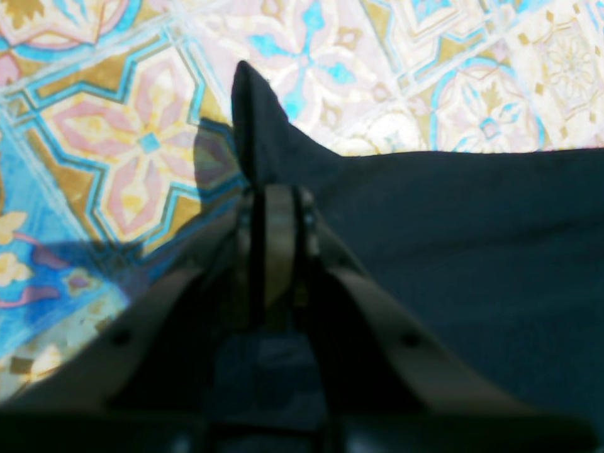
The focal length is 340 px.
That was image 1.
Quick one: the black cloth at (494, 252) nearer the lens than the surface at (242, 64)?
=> no
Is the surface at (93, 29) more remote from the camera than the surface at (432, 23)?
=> no
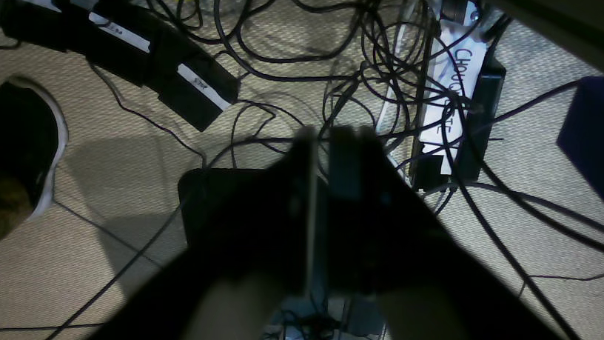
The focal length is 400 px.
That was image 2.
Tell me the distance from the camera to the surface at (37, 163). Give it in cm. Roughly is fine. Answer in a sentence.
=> Its depth is about 67 centimetres.
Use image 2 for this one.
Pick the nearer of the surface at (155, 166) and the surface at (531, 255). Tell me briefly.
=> The surface at (155, 166), it seems.
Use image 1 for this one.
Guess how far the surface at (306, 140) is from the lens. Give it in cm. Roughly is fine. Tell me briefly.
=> Looks like 17 centimetres.
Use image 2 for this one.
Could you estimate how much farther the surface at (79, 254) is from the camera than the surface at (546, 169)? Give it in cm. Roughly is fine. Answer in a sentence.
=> Depth difference is 12 centimetres.
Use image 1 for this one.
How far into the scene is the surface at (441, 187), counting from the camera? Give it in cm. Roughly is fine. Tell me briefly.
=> Looks like 19 centimetres.
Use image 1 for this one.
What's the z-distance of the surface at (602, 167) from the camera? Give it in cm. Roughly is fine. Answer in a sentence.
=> The surface at (602, 167) sits about 23 centimetres away.
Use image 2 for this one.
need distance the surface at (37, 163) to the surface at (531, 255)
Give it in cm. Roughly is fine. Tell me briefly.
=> 97 centimetres
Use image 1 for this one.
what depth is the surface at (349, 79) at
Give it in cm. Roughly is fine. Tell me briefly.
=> About 19 centimetres from the camera.
